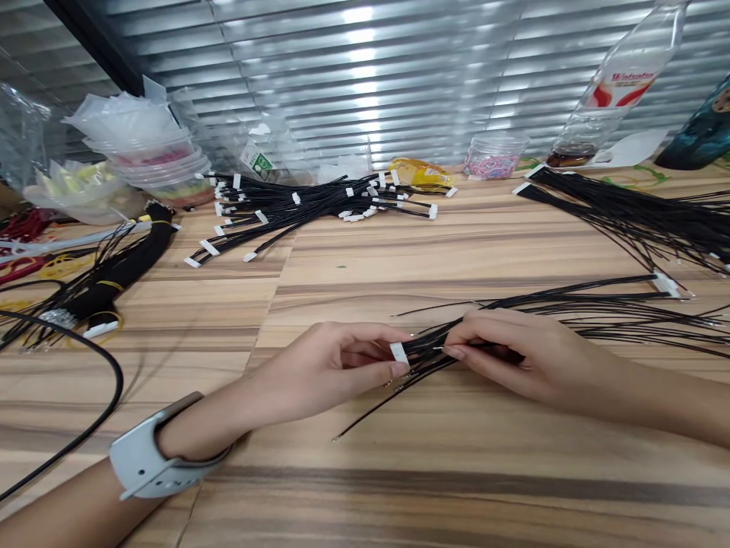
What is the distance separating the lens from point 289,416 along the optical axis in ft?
0.440

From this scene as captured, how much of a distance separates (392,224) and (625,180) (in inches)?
14.17

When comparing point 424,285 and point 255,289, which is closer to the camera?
point 424,285

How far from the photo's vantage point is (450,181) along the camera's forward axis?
14.61 inches

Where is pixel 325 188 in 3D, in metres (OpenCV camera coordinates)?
(-0.063, -0.182, 0.384)

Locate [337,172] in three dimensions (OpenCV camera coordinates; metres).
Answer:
(-0.048, -0.243, 0.429)

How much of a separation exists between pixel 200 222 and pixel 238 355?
1.071 feet

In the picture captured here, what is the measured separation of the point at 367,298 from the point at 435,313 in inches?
2.71

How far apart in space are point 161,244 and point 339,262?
281 millimetres

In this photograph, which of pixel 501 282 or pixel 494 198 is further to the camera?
pixel 494 198

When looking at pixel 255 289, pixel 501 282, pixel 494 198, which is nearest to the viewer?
pixel 501 282

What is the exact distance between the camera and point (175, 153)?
0.370m

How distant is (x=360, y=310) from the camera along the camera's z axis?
237 millimetres

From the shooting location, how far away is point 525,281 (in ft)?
0.794

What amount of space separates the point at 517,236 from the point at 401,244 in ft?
0.457

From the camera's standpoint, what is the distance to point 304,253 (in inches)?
12.24

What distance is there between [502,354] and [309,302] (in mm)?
179

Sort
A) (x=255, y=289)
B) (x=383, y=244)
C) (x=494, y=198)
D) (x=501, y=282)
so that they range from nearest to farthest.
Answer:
(x=501, y=282), (x=255, y=289), (x=383, y=244), (x=494, y=198)

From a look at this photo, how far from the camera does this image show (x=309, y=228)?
0.349 meters

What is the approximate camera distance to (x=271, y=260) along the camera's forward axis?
30.9 centimetres

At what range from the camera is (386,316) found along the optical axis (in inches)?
8.92

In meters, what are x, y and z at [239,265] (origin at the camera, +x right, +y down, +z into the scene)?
(-0.161, -0.015, 0.308)

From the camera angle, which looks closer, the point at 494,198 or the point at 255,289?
the point at 255,289
